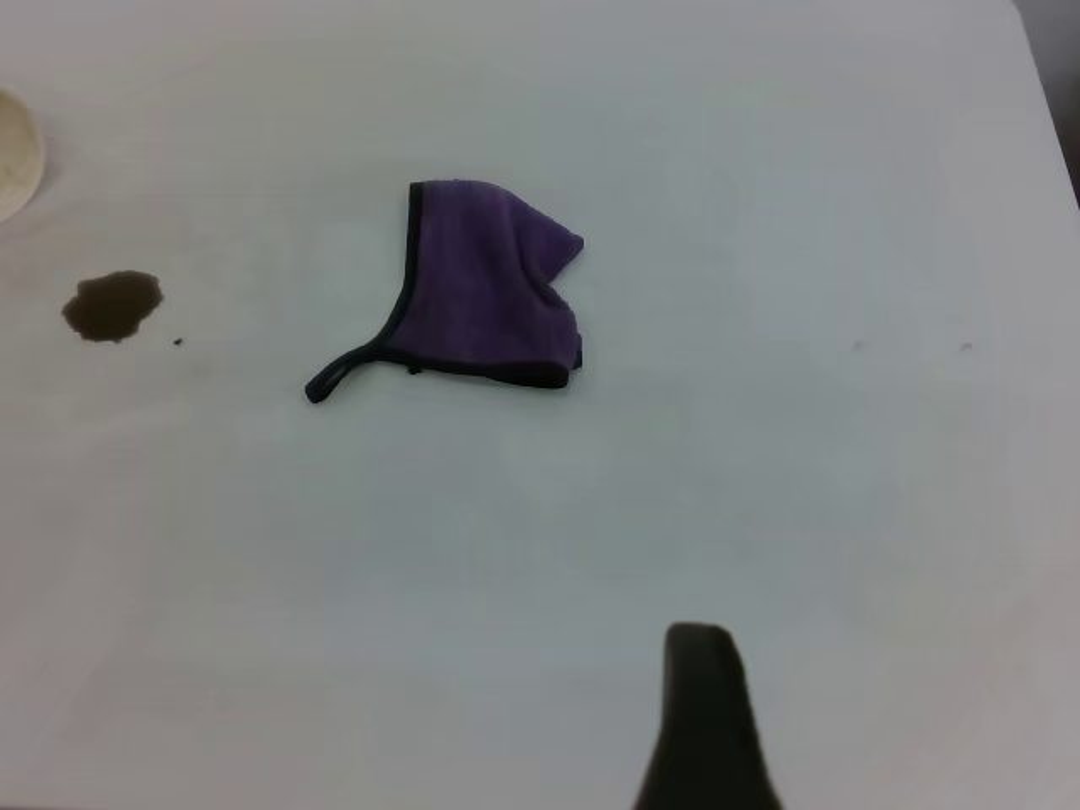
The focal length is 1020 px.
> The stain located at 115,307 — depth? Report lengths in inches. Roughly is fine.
23 in
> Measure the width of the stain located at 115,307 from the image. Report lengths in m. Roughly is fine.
0.05 m
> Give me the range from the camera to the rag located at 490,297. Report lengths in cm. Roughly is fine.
58 cm
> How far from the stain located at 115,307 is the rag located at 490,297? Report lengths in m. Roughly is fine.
0.21 m
